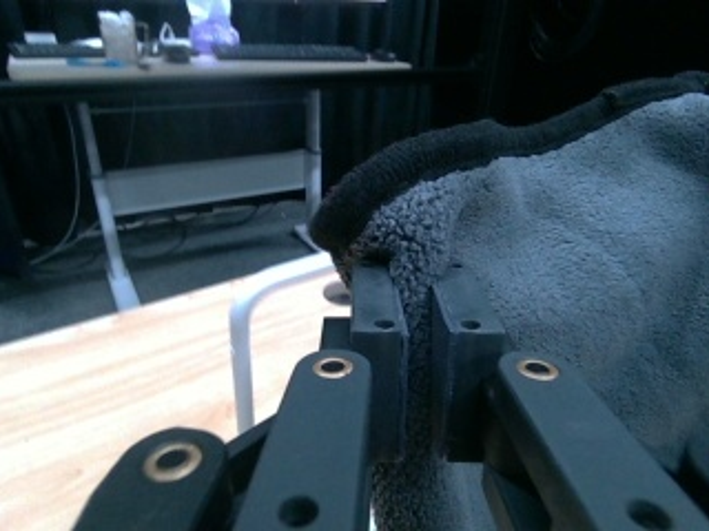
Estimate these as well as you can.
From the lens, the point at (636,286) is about 13.8 centimetres away.
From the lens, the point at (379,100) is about 226.1 centimetres away.
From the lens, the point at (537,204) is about 13.5 centimetres away.
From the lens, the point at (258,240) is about 195.6 centimetres away.
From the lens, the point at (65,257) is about 177.1 centimetres away.
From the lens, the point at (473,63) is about 140.7 centimetres away.
